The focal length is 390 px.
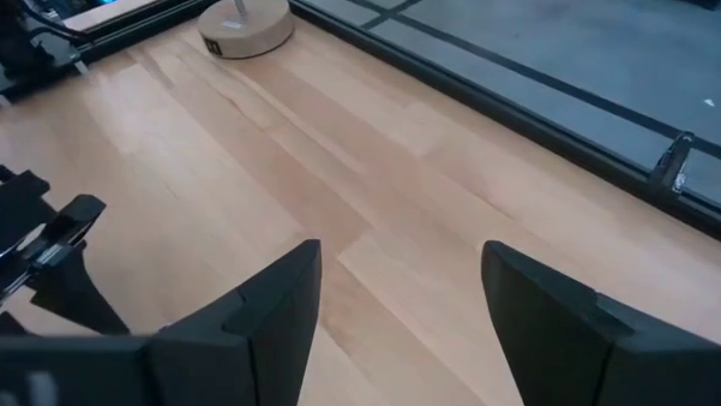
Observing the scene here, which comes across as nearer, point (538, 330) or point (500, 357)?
point (538, 330)

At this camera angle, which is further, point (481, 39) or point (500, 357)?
point (481, 39)

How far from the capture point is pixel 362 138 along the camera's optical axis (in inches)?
17.37

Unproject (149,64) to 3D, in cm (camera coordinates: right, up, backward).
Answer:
(-31.3, 20.5, -57.8)

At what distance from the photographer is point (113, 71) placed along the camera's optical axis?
57.4 centimetres

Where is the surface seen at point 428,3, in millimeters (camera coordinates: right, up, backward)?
(420, 1225, -2365)

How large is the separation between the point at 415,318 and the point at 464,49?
2.02m

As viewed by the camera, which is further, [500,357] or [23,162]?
[23,162]

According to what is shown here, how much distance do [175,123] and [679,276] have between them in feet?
1.79

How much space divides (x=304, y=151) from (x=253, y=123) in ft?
0.28

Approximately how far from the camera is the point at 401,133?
0.44 m

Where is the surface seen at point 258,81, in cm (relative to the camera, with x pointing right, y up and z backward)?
(-13.8, 16.5, -52.8)

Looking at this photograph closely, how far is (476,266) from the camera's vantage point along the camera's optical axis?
33.3cm

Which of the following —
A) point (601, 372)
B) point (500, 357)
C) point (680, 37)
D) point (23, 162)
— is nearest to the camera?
point (601, 372)

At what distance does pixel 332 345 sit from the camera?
30.5 centimetres

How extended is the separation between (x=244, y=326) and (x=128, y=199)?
425 millimetres

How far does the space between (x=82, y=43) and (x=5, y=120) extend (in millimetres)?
158

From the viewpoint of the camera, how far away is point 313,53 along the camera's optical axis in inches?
21.83

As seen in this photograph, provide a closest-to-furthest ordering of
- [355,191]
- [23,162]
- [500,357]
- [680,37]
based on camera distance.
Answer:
1. [500,357]
2. [355,191]
3. [23,162]
4. [680,37]

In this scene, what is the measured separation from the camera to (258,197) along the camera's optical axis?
0.40 metres

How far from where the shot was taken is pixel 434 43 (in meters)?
2.09

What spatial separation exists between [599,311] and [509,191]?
32.9 centimetres

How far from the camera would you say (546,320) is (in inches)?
2.96
